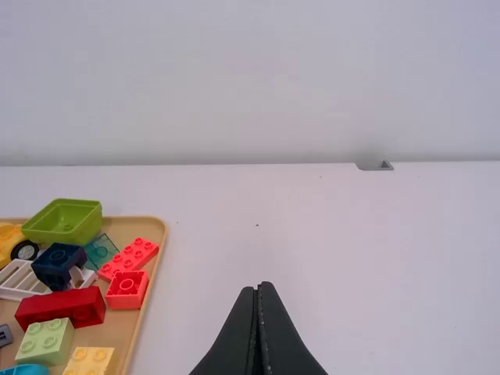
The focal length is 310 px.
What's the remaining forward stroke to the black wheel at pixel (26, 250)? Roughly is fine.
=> Roughly 0.21 metres ahead of the tips.
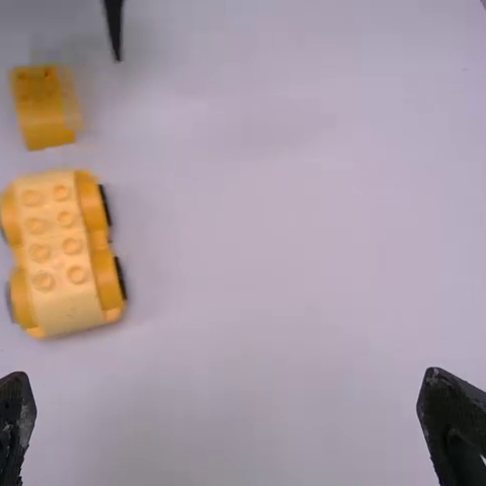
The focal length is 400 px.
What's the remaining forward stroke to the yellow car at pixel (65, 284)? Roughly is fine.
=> Roughly 0.10 metres ahead of the tips.
